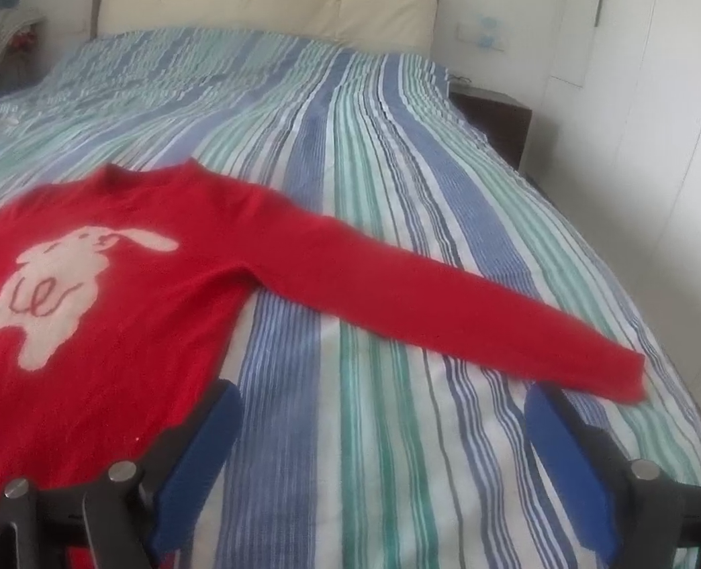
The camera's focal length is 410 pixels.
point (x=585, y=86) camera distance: 1.339 metres
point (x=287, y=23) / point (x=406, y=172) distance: 1.334 metres
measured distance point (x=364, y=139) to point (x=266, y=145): 0.177 metres
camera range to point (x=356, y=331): 0.313 metres
